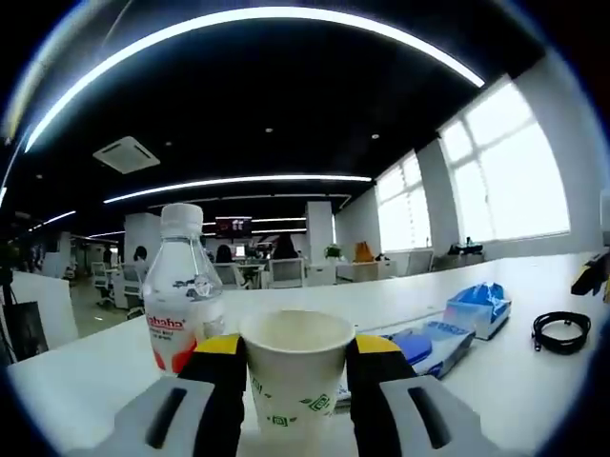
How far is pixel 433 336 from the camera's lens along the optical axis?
0.684ft

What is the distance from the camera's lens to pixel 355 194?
542.8 cm

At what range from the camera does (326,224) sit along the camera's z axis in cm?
553.9

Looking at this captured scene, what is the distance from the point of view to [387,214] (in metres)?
4.17

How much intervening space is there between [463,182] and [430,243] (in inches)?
45.63

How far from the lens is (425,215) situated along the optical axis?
290.6cm

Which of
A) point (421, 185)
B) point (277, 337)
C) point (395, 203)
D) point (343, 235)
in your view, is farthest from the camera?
point (343, 235)

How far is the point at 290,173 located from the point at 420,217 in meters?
2.68

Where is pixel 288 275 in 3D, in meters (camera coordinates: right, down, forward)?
(-0.177, 0.452, 2.617)

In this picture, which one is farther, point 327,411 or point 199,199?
point 199,199

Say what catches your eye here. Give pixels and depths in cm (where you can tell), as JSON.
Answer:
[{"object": "cable", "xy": [561, 331]}, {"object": "cup", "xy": [295, 368], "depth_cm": 7.9}, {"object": "bottle", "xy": [183, 288], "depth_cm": 10.5}]

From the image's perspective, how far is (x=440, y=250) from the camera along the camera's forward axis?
2.51 meters

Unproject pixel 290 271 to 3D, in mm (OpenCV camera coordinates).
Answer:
(-152, 401, 2612)

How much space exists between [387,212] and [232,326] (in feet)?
14.37

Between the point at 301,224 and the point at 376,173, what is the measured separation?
249.0cm

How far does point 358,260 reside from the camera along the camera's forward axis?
3346 millimetres

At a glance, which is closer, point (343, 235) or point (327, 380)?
point (327, 380)

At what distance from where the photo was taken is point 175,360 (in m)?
0.09
